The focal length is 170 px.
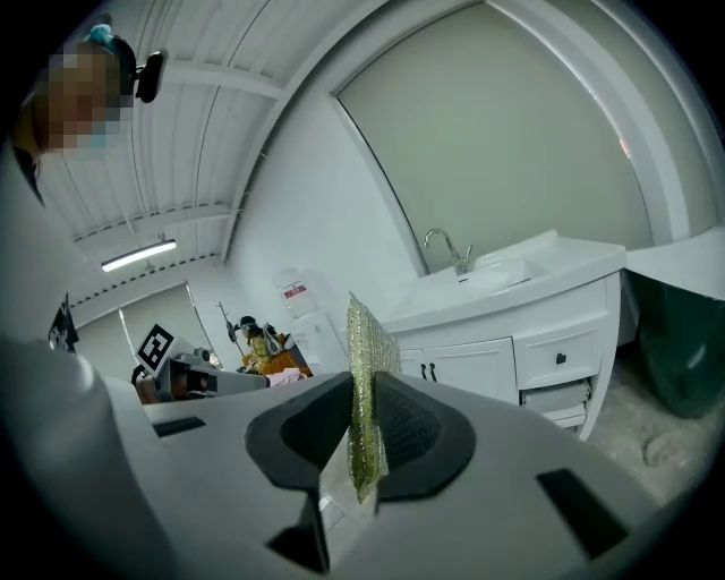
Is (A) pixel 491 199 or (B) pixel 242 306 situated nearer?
(A) pixel 491 199

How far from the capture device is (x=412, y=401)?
0.233 ft

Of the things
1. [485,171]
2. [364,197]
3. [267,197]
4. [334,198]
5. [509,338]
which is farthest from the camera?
[267,197]

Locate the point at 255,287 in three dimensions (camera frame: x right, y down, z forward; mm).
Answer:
(-1882, -28, 2695)

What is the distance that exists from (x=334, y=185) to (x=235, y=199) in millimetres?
1891

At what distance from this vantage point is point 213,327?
2.802 meters

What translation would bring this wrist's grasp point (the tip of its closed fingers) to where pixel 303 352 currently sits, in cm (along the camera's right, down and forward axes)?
(-60.3, 59.3, 150.6)

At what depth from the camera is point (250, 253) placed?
7.917 ft

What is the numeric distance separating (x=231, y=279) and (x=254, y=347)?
2521 millimetres

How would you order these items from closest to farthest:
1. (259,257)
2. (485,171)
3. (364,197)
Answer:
(485,171)
(364,197)
(259,257)

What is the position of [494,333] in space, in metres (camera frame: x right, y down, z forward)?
(0.377, 0.129, 0.415)

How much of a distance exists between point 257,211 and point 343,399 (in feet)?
8.434

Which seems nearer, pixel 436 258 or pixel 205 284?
pixel 436 258

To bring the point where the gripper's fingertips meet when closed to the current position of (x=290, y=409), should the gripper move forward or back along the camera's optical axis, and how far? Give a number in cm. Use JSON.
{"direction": "back", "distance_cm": 4.7}

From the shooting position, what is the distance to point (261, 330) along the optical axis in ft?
6.120

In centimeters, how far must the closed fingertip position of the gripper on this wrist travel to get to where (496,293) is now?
46.6

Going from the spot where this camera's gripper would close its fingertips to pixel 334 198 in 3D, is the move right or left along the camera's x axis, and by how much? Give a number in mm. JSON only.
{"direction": "left", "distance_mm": 213}

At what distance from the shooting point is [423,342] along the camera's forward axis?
0.564 metres

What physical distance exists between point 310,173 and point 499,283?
1.557m

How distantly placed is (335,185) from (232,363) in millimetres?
3814

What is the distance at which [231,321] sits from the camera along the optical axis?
119.74 inches

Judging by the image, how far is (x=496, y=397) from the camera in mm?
445

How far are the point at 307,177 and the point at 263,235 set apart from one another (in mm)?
1121

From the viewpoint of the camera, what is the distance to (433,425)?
0.055 meters

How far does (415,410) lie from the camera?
6.9cm

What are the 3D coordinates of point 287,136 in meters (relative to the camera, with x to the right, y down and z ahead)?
(-0.760, -1.517, 1.284)

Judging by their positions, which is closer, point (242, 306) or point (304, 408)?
point (304, 408)
